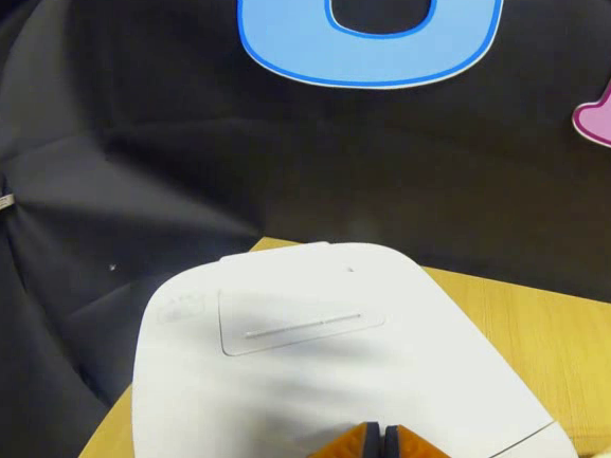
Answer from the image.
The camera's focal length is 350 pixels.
Checking: how far is the point at (199, 92) from my camera right now? Use mm.
Answer: 421mm
If you stretched a string from the point at (423, 56) straight to the point at (603, 184), how long would it be? Use mm.
Answer: 293mm
How far does the point at (347, 179) lie from the point of view of this shot? Use mm.
Answer: 462mm
